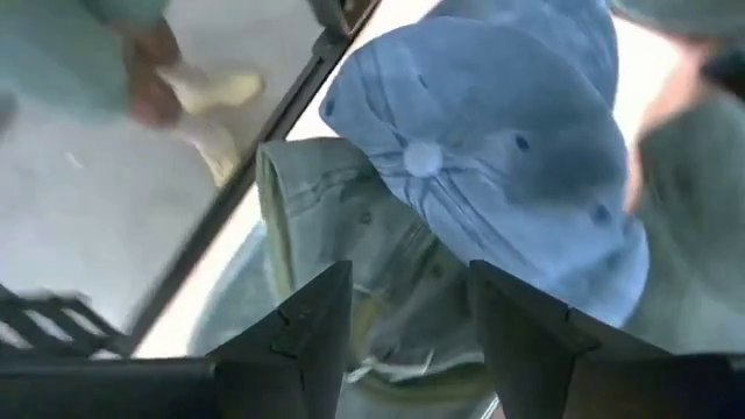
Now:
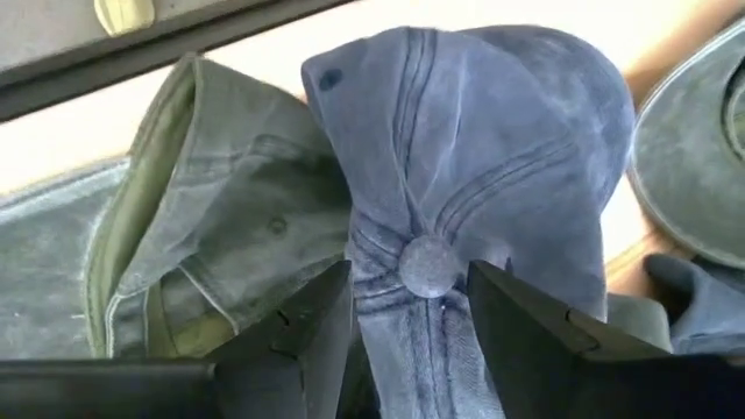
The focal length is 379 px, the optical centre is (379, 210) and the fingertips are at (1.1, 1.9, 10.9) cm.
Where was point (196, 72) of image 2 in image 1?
[267, 153]
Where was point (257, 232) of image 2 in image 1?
[357, 227]
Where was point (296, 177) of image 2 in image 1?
[362, 185]
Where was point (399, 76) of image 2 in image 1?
[359, 78]
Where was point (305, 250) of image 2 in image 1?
[391, 226]
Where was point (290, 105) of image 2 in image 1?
[331, 143]
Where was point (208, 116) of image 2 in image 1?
[287, 171]
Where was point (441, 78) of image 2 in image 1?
[389, 62]
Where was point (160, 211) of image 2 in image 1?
[291, 238]
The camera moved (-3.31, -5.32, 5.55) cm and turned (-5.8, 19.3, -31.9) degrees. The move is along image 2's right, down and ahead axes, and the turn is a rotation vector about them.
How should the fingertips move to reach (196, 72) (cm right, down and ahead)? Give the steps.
Match in image 1: (267, 153)
Lens distortion: small
Corrected for the turn = (267, 153) rotated by (5.8, -19.3, 31.9) degrees = (180, 2)
Disparity in y = 2 - 72 = -70 px
Pixels from centre = 2 - 210 = -208 px
Depth = (focal length * move down - pixels from centre * move ahead) / disparity = (379 * (-5.32) - (-208) * 5.55) / (-70) = (-2016.28 - (-1154.4)) / (-70) = -861.88 / (-70) = 12.3 cm
Right of the camera = (x - centre x) * depth / focal length = (196 - 379) * 12.3 / 379 = -5.9 cm
Down from the camera = (y - centre y) * depth / focal length = (72 - 210) * 12.3 / 379 = -4.5 cm
Offset = (right, down, depth) - fingertips = (-5.9, -4.5, 12.3) - (1.1, 1.9, 10.9) = (-7.0, -6.4, 1.4) cm
Is that point where the fingertips would close? no
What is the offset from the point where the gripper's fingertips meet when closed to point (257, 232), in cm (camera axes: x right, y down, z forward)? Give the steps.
Match in image 1: (357, 227)
Lens distortion: small
Corrected for the turn = (357, 227) rotated by (5.8, -19.3, 31.9) degrees = (232, 138)
Disparity in y = 138 - 232 = -94 px
Pixels from centre = 138 - 210 = -72 px
Depth = (focal length * move down - pixels from centre * move ahead) / disparity = (379 * (-5.32) - (-72) * 5.55) / (-94) = (-2016.28 - (-399.6)) / (-94) = -1616.68 / (-94) = 17.2 cm
Right of the camera = (x - centre x) * depth / focal length = (257 - 379) * 17.2 / 379 = -5.5 cm
Down from the camera = (y - centre y) * depth / focal length = (232 - 210) * 17.2 / 379 = 1.0 cm
Offset = (right, down, depth) - fingertips = (-5.5, 1.0, 17.2) - (1.1, 1.9, 10.9) = (-6.6, -0.9, 6.3) cm
Is that point where the fingertips would close? no
